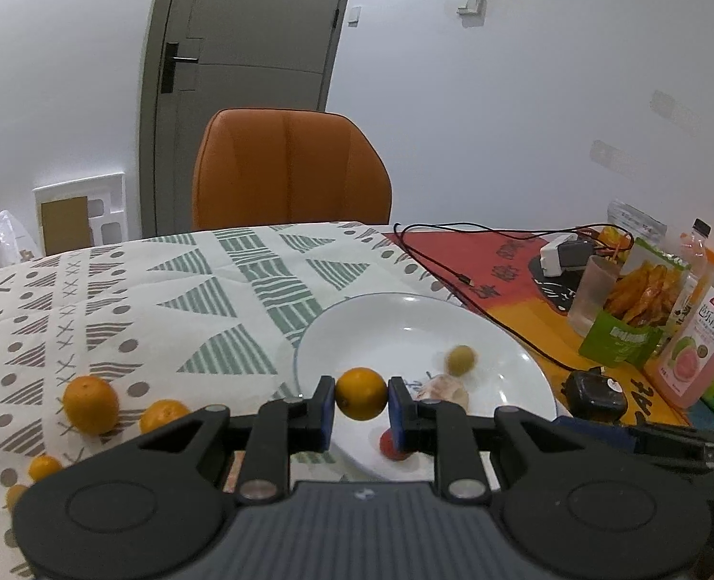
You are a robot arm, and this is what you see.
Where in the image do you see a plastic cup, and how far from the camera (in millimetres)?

(595, 293), 375 mm

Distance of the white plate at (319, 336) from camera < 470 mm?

Yep.

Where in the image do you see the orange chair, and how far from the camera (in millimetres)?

(291, 173), 722 mm

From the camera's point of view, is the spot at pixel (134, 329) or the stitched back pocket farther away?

Not in frame.

